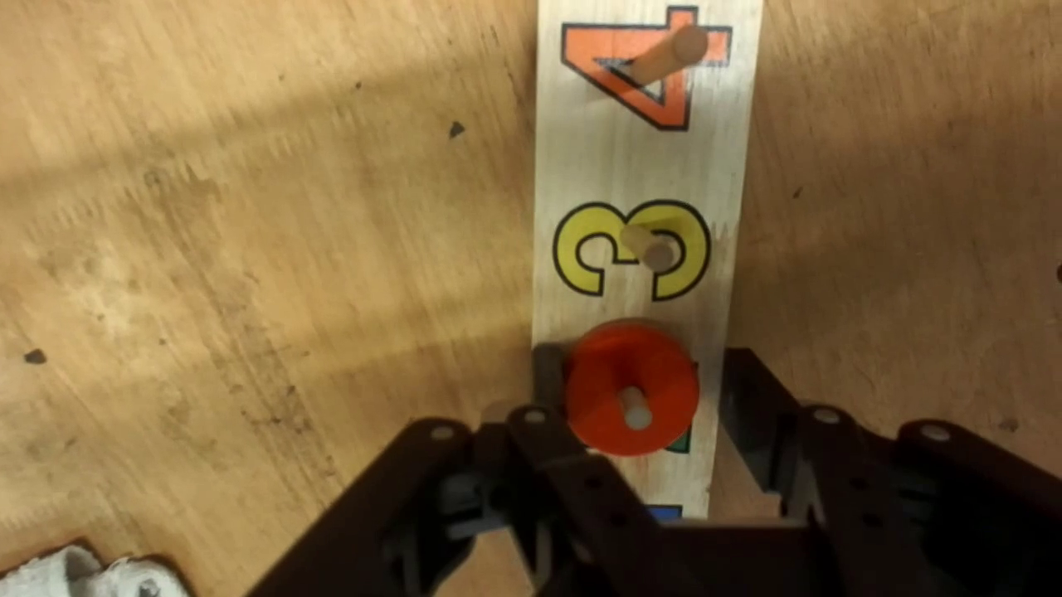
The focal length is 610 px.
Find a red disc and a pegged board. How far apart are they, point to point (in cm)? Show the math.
Red disc: at (628, 355), depth: about 16.0 cm
Pegged board: at (640, 150), depth: about 16.1 cm
Offset in the image plane: about 5.4 cm
Depth offset = 16.1 - 16.0 = 0.1 cm
Distance = sqrt(offset in the image plane^2 + depth offset^2) = sqrt(5.4^2 + 0.1^2) = 5.4 cm
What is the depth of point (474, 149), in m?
0.165
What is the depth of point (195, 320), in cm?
17.8
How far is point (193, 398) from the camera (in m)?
0.184
